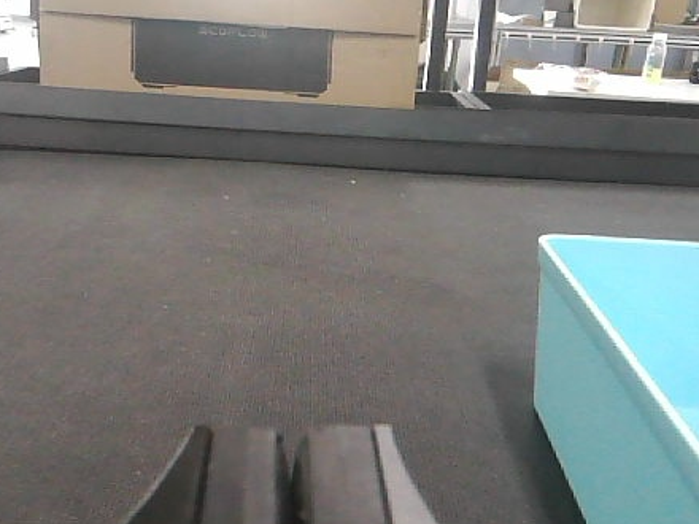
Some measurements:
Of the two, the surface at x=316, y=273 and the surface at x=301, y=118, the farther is the surface at x=301, y=118.
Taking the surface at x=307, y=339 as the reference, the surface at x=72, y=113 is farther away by 15.6 inches.
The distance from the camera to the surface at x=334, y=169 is 37.4 inches.
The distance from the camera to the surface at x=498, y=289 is 25.0 inches.
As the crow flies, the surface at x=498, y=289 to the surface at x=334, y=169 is 14.5 inches.
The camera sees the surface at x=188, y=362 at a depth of 18.6 inches.
